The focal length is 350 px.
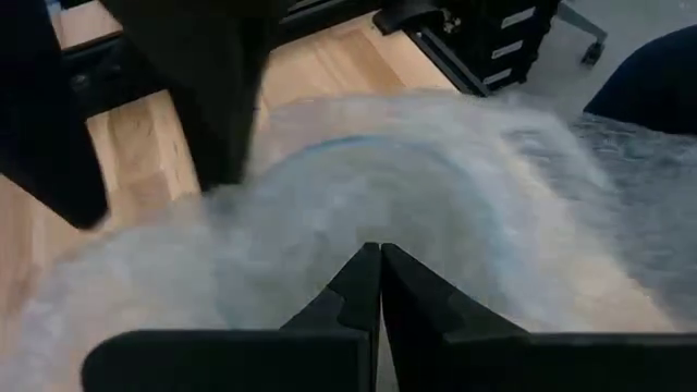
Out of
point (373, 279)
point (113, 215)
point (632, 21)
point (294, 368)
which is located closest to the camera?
point (294, 368)

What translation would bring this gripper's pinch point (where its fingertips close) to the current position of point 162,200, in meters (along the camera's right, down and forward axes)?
(-0.144, -0.018, 0.140)

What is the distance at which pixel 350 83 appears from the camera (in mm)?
307

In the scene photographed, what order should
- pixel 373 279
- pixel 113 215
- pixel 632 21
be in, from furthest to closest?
pixel 632 21 → pixel 113 215 → pixel 373 279

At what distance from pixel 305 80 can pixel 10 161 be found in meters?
0.232

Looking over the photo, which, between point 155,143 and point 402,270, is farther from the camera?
point 155,143

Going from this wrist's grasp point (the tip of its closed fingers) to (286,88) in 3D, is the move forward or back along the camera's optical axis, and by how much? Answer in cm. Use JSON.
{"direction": "forward", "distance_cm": 19.6}

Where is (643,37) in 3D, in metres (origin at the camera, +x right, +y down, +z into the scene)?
(1.102, -0.613, 1.319)

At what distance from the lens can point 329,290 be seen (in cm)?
7.3

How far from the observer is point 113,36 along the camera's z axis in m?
0.305

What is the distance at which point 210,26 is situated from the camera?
0.086 m

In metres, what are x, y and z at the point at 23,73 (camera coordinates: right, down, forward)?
(-0.099, -0.038, 0.106)

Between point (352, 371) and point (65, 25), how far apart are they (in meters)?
0.479

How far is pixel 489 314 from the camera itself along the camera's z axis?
0.063 metres

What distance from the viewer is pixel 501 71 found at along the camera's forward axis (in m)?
0.466

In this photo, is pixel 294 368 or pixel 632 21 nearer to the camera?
pixel 294 368

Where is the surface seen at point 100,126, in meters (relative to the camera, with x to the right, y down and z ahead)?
(-0.209, -0.061, 0.291)

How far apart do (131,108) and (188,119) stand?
25.1 cm

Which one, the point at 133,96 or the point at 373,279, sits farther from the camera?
the point at 133,96

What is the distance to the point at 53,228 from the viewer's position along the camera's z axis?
0.805 ft

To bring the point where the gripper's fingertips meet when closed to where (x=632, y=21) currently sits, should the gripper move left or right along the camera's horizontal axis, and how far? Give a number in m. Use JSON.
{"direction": "right", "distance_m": 1.092}

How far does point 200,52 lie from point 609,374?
100 mm

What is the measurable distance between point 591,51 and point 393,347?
5.064 ft

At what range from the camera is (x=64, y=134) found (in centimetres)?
12.0

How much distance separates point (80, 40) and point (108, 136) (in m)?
0.138

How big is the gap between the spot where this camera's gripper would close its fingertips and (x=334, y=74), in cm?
24.4

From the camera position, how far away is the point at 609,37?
1.326 meters
